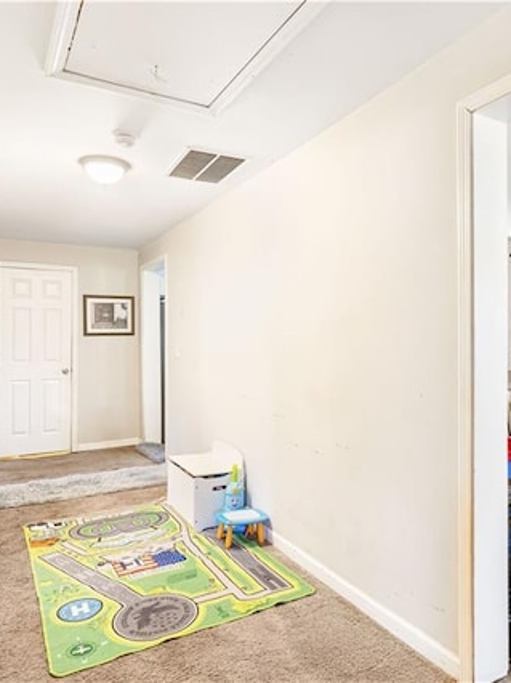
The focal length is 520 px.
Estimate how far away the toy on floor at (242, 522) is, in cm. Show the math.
Endpoints: (217, 527), (267, 526)
Actual span ≈ 29.8 cm
Span in pixels = √((267 − 217)² + (527 − 526)²) = 50 px
Distance from the camera = focal length × actual span ÷ span in pixels = 520 × 29.8 ÷ 50 = 309.9 cm
